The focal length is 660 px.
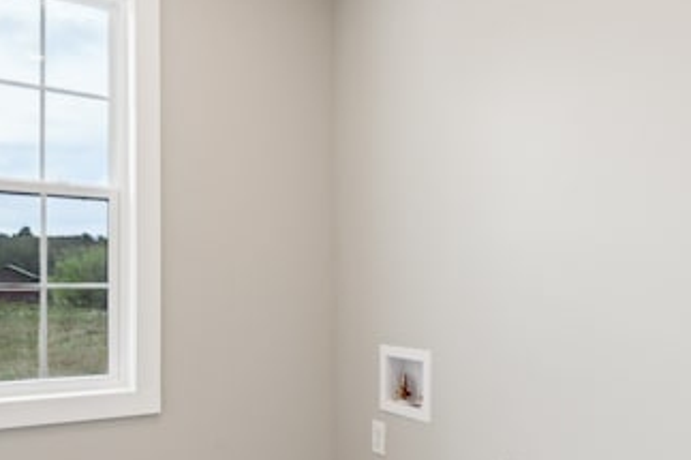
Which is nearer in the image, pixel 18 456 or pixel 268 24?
pixel 18 456

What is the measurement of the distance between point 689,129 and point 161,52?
69.1 inches

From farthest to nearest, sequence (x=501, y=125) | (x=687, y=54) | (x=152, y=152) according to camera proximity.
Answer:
(x=152, y=152)
(x=501, y=125)
(x=687, y=54)

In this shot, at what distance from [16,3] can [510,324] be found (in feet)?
6.30

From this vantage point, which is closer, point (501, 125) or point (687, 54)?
point (687, 54)

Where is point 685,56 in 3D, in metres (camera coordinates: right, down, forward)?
(0.77, -0.38, 1.52)

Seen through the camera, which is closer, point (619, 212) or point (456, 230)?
point (619, 212)

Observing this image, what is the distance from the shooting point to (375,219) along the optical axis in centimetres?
249

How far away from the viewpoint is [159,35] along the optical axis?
2.42 m

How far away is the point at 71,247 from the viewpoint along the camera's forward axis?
231 centimetres

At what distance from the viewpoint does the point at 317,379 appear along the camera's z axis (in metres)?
2.66

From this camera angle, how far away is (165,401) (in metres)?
2.33

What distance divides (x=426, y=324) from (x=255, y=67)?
1.20 meters

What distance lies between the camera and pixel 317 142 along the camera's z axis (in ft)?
9.00

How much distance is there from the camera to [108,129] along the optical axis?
242cm

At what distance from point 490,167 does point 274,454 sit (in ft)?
4.62

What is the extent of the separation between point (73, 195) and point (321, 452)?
54.4 inches

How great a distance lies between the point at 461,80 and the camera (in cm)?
214

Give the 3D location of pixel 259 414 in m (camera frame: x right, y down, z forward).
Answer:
(-0.34, 0.73, 2.52)

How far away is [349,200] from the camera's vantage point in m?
2.65

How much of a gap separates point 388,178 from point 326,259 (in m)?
0.48

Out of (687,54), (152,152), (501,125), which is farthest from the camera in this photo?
(152,152)

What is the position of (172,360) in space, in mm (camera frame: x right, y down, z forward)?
(-631, 482, 2360)
